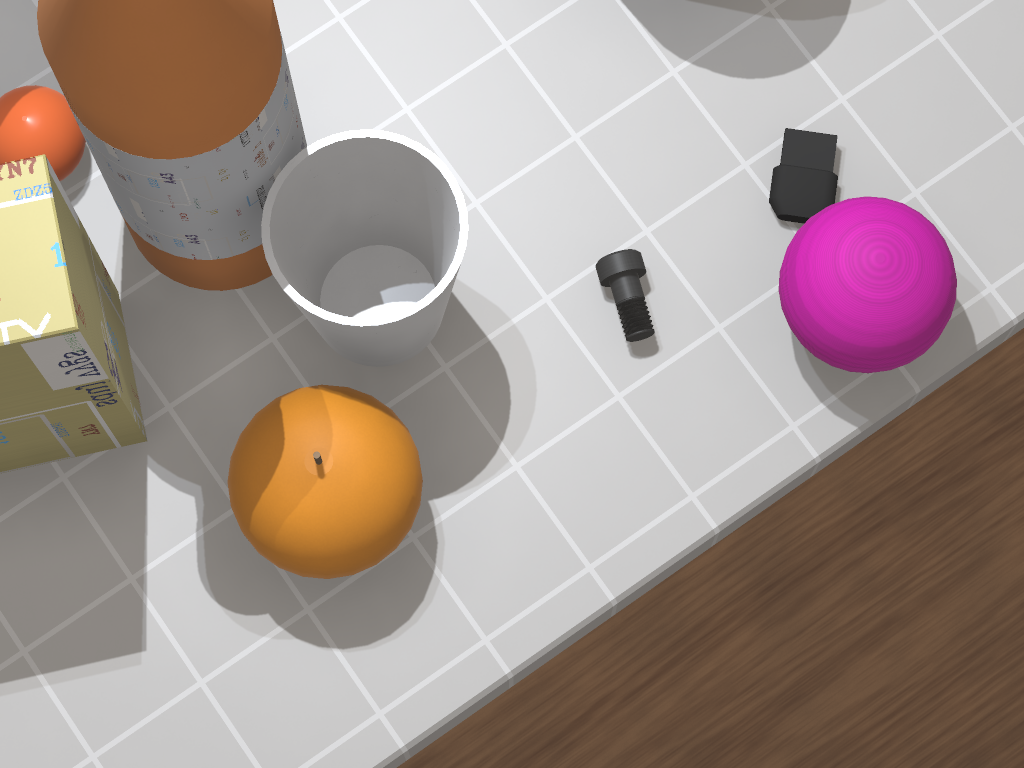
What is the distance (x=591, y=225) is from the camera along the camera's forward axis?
0.973 m

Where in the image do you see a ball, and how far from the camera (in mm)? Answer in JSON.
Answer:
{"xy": [867, 284], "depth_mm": 898}

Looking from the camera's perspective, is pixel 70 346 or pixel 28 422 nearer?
pixel 70 346

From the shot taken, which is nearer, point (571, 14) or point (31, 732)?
point (31, 732)

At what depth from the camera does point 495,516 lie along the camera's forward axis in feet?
3.094

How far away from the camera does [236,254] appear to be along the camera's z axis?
36.50 inches

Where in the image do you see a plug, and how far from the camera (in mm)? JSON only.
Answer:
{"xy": [804, 175], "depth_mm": 966}

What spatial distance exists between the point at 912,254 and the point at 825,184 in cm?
7.4

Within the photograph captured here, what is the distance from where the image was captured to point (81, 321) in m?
0.812

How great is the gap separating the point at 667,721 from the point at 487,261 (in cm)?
74.3

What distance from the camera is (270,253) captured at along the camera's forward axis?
0.871 m

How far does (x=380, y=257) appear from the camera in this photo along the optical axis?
0.965 m

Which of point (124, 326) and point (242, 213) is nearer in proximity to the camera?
point (242, 213)

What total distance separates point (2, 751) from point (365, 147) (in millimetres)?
264

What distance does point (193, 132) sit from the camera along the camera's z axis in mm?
802

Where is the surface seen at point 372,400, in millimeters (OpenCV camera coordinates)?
(-51, 6, 905)

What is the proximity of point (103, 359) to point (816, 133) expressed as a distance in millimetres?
301

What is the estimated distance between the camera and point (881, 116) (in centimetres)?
98.4

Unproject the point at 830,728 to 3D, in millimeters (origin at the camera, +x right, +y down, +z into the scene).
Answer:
(213, 231, 1649)
